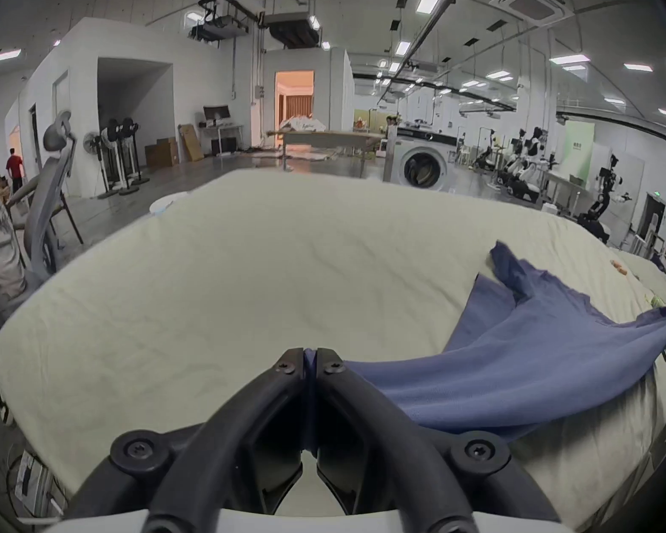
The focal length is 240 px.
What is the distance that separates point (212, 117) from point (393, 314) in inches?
233.80

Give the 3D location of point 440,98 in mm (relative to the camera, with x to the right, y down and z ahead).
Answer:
(3681, -5324, 6105)

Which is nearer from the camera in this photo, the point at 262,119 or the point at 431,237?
the point at 431,237

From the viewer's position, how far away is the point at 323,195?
2.450ft

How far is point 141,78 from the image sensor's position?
2948 millimetres

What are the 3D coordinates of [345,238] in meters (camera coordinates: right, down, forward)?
(0.027, -0.059, 0.502)

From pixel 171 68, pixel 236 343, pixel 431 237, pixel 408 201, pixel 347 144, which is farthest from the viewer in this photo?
pixel 171 68

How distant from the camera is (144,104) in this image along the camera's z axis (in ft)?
10.903

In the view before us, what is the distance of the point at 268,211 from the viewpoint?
59.2cm

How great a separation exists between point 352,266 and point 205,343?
263 mm

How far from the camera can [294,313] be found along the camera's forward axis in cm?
30.9

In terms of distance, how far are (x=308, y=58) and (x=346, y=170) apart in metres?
3.985

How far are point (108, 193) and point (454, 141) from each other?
4.457 metres

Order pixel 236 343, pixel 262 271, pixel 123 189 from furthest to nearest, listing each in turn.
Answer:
pixel 123 189, pixel 262 271, pixel 236 343

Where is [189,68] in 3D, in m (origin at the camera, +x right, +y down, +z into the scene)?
(-3.058, -4.290, 3.364)

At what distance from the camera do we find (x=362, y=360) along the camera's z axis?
0.854ft

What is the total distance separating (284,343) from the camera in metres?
0.266

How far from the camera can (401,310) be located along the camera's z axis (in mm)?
335

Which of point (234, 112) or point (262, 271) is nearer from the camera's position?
point (262, 271)

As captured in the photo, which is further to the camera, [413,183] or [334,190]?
[413,183]

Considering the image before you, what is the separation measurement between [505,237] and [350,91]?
24.551 ft

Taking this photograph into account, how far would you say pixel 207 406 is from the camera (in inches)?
7.23

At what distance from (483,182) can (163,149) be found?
7.148m
